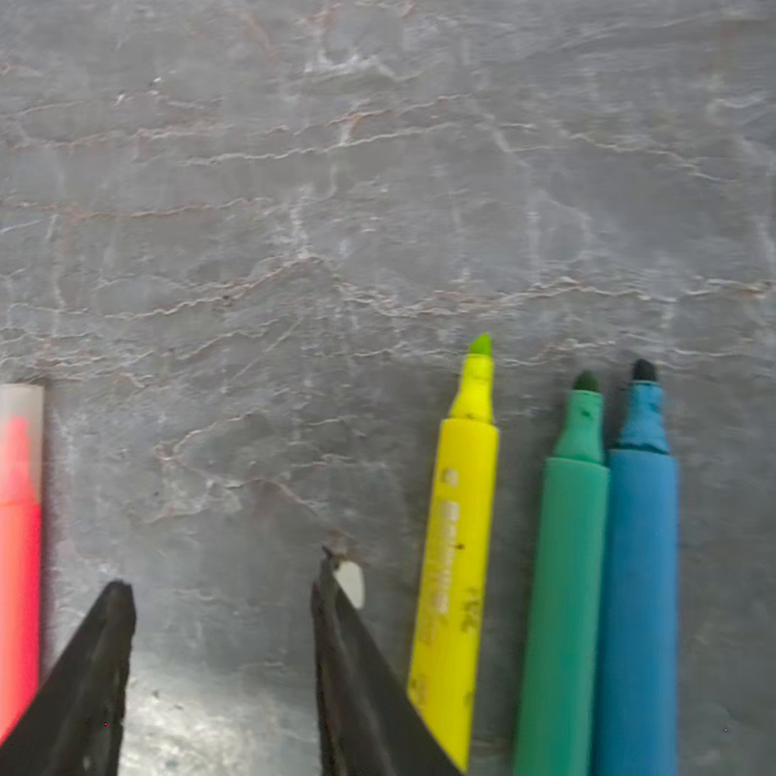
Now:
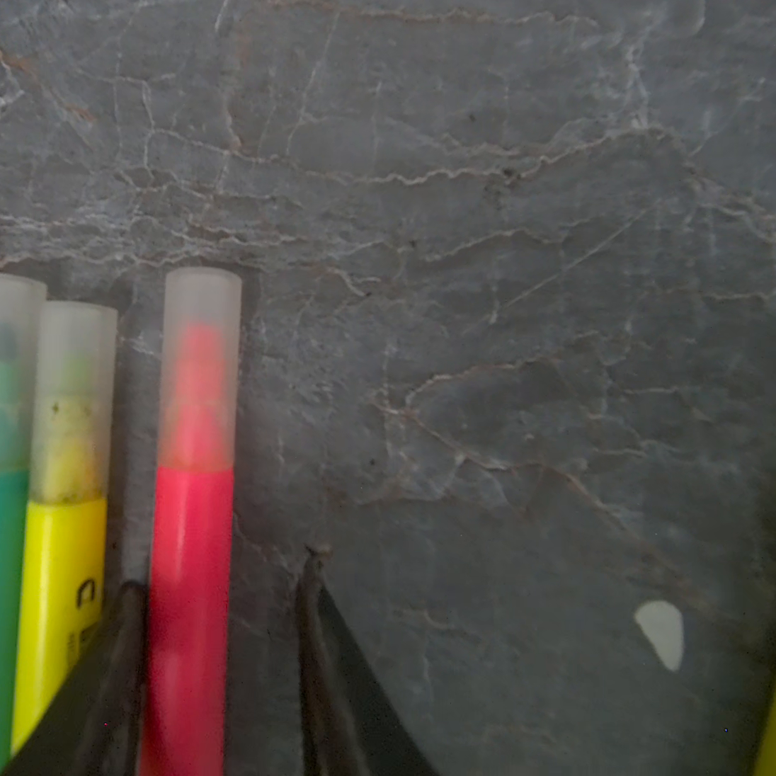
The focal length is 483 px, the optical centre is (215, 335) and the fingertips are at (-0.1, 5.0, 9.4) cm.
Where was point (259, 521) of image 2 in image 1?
[87, 543]
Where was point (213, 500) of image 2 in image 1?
[23, 527]
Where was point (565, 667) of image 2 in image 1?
[288, 616]
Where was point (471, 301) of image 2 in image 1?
[209, 381]
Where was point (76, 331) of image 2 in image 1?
out of view
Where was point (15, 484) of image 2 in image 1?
out of view
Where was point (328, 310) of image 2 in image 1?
[123, 399]
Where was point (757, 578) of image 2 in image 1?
[406, 536]
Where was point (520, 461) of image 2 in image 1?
[248, 480]
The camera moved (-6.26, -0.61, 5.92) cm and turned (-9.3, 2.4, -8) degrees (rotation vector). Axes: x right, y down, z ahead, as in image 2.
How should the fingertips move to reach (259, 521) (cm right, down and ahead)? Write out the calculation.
Same point in image 1: (87, 543)
Lens distortion: small
Without the rotation = (87, 543) rotated by (9.3, -2.4, 8) degrees = (51, 438)
Disparity in x = 51 − 259 = -208 px
Pixels from centre = 51 − 215 = -164 px
Depth = (focal length × move right − pixels from centre × move ahead) ÷ disparity = (483 × (-6.26) − (-164) × 5.92) ÷ (-208) = (-3023.58 − (-970.88)) ÷ (-208) = -2052.7 ÷ (-208) = 9.9 cm
Right of the camera ≈ 0.9 cm
Down from the camera ≈ 3.6 cm
Offset = (right, down, depth) − fingertips = (0.9, 3.6, 9.9) − (-0.1, 5.0, 9.4) = (1.0, -1.4, 0.5) cm
If I closed now, would that point be between the fingertips? maybe
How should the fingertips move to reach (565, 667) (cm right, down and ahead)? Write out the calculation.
Same point in image 1: (288, 616)
Lens distortion: small
Without the rotation = (288, 616) rotated by (9.3, -2.4, 8) degrees = (231, 524)
Disparity in x = 231 − 565 = -334 px
Pixels from centre = 231 − 215 = 16 px
Depth = (focal length × move right − pixels from centre × move ahead) ÷ disparity = (483 × (-6.26) − 16 × 5.92) ÷ (-334) = (-3023.58 − 94.72) ÷ (-334) = -3118.3 ÷ (-334) = 9.3 cm
Right of the camera ≈ 6.7 cm
Down from the camera ≈ 6.0 cm
Offset = (right, down, depth) − fingertips = (6.7, 6.0, 9.3) − (-0.1, 5.0, 9.4) = (6.8, 1.0, -0.1) cm
If I closed now, would that point be between the fingertips? no
